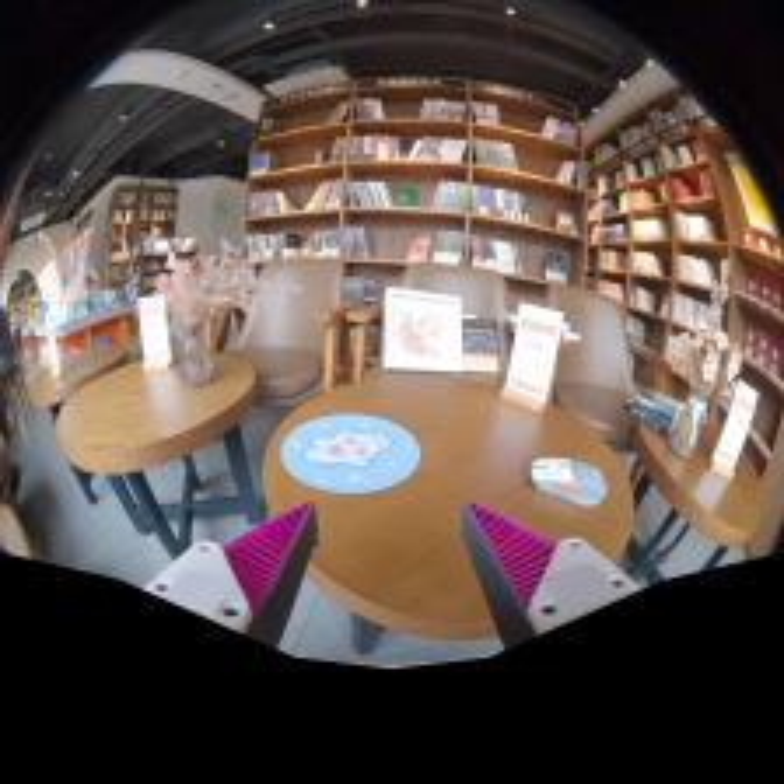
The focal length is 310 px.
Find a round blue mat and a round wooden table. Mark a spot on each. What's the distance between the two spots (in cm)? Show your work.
Round blue mat: pixel (351, 449), depth ≈ 44.7 cm
Round wooden table: pixel (421, 526), depth ≈ 31.7 cm
Difference in the image plane ≈ 11.3 cm
Depth difference = 44.7 − 31.7 = 13.0 cm
Distance = √(difference in the image plane² + depth difference²) = √(11.3² + 13.0²) = 17.2 cm
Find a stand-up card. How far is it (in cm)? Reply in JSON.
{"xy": [155, 334], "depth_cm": 66.1}
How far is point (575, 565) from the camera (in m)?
0.078
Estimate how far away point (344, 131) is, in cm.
164.4
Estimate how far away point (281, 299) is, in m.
1.288
